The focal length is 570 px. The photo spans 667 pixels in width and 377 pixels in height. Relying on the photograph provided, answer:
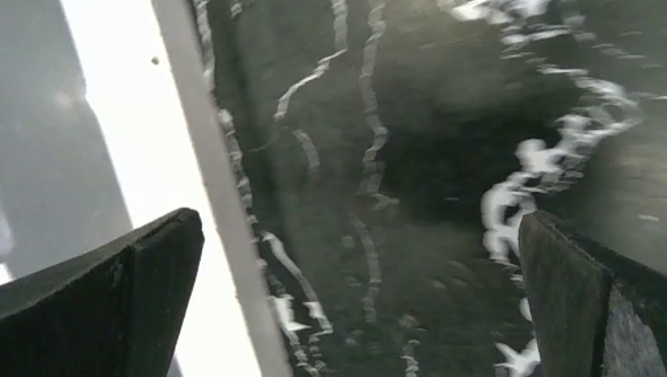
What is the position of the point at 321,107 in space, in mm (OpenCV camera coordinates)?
(-4, -27, 189)

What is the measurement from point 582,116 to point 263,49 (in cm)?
10.4

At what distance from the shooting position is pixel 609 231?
0.17m

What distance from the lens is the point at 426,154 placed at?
182mm

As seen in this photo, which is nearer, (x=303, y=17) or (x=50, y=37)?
(x=303, y=17)

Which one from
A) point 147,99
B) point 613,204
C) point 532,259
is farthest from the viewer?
point 147,99

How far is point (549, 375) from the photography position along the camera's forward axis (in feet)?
0.41

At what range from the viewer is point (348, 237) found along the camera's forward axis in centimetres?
20.1

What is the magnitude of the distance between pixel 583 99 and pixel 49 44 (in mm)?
187

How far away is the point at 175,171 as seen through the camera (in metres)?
0.20

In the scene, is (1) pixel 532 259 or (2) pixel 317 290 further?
(2) pixel 317 290

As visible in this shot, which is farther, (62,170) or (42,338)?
(62,170)

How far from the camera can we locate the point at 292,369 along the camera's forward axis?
0.23 metres

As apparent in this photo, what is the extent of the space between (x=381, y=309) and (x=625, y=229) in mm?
87

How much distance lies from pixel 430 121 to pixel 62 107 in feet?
0.46

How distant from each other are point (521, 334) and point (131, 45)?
0.16m

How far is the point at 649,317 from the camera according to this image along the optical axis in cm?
7.7

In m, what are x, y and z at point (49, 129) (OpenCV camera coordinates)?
(-0.108, -0.023, 0.227)

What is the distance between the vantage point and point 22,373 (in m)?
0.08

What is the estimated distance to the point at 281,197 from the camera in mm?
204

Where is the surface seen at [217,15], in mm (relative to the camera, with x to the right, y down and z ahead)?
(-38, -58, 190)

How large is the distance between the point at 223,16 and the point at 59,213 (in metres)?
0.11

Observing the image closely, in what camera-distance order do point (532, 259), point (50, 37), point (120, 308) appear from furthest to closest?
point (50, 37) → point (532, 259) → point (120, 308)
